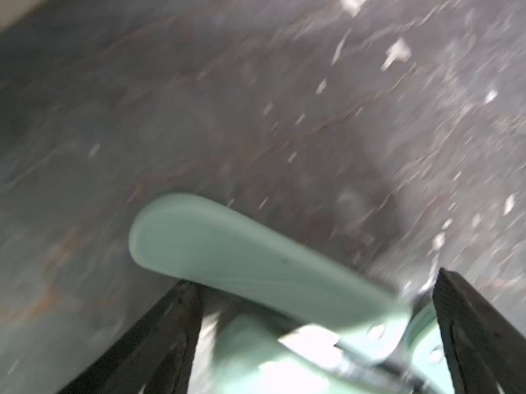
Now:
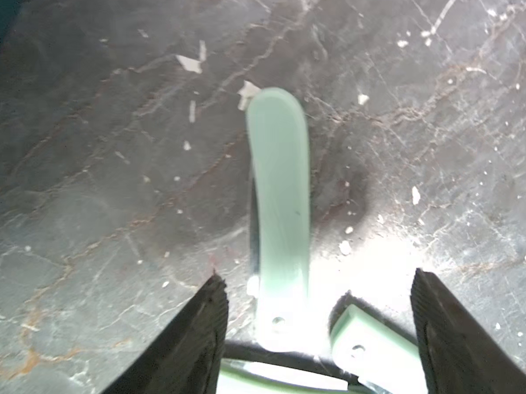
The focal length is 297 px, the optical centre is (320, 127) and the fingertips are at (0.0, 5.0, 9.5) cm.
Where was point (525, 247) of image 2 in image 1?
out of view
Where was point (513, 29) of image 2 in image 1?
out of view
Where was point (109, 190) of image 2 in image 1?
[221, 108]
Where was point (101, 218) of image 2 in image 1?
[201, 139]
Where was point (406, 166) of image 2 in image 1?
[509, 173]
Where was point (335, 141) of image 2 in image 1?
[459, 128]
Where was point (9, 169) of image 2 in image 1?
[106, 41]
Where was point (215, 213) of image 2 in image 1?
[330, 168]
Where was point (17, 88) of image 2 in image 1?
out of view
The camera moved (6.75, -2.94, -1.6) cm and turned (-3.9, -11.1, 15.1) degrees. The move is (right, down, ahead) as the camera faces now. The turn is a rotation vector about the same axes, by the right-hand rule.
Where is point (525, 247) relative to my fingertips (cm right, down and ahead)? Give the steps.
In image 1: out of view, so can't triangulate
Depth by eye ≈ 13.2 cm
Right of the camera ≈ 9.1 cm
Down from the camera ≈ 5.0 cm
From the fingertips = (right, down, depth) − fingertips = (9.1, 5.0, 13.2) − (0.0, 5.0, 9.5) = (9.1, 0.0, 3.7) cm
Would closing now pinch that exact spot? no
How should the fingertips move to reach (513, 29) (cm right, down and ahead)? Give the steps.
In image 1: out of view, so can't triangulate
Depth by eye ≈ 12.2 cm
Right of the camera ≈ 8.0 cm
Down from the camera ≈ -3.8 cm
From the fingertips = (right, down, depth) − fingertips = (8.0, -3.8, 12.2) − (0.0, 5.0, 9.5) = (8.0, -8.8, 2.7) cm
Would closing now pinch that exact spot? no
